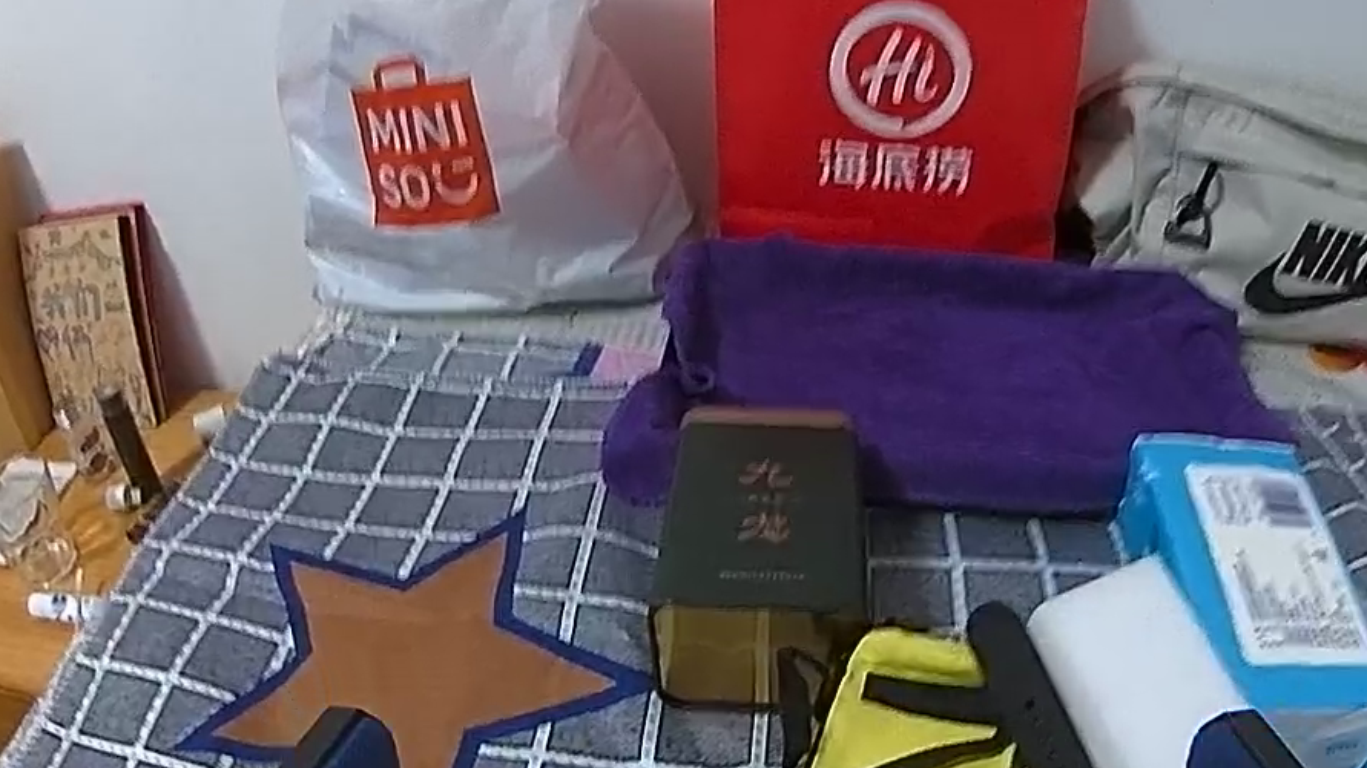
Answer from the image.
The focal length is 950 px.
Question: Which way, left or right, is the wrong direction to pan the camera to centre the white Miniso bag @ <473, 147>?
Answer: Right

Question: If only a small saucer is free to put one down on, which would fit on it less easily, the dark box @ <763, 549> or the white Miniso bag @ <473, 147>?
Answer: The white Miniso bag

Question: The dark box @ <763, 549> is bigger than the white Miniso bag @ <473, 147> in real life: true or false?
Answer: False

